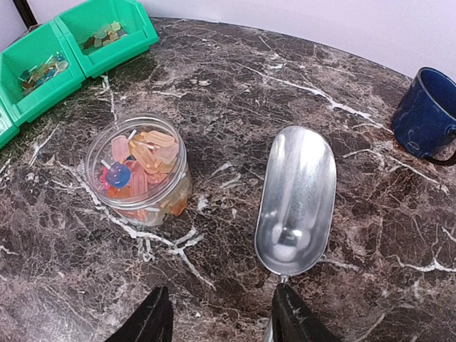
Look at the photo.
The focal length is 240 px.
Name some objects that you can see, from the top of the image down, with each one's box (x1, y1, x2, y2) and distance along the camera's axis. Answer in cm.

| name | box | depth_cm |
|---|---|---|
| green plastic bin | [54, 0, 159, 78] | 34.2 |
| green plastic bin | [0, 21, 85, 127] | 31.2 |
| blue lollipop | [19, 70, 31, 81] | 32.1 |
| clear plastic jar | [85, 113, 192, 226] | 18.5 |
| metal scoop | [255, 126, 336, 281] | 17.3 |
| blue lollipop | [101, 160, 131, 189] | 18.3 |
| orange gummy candy | [108, 187, 130, 199] | 17.3 |
| orange gummy candy | [170, 197, 187, 216] | 20.9 |

